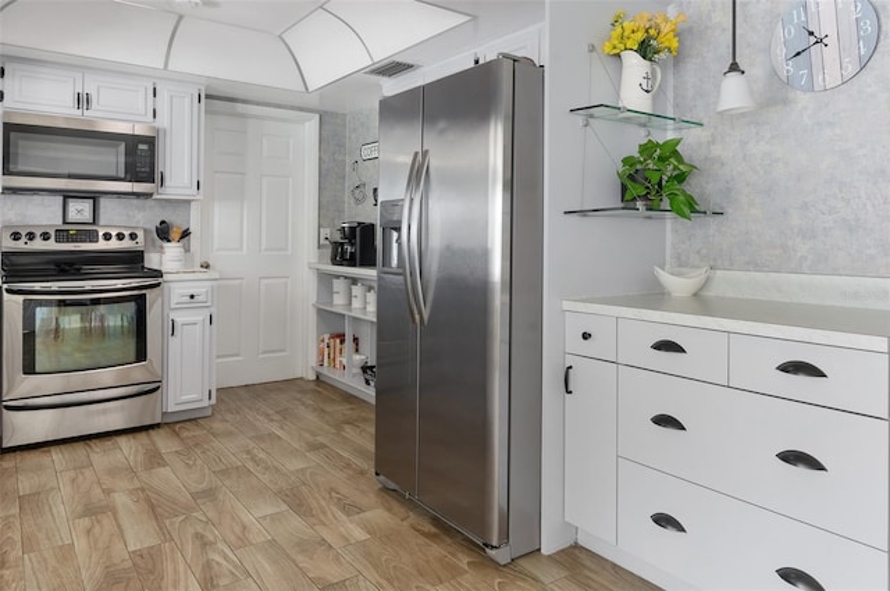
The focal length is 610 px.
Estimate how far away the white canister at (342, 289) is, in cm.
480.1
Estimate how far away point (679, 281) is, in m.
2.40
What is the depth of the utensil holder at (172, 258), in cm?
412.1
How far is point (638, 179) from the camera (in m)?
2.28
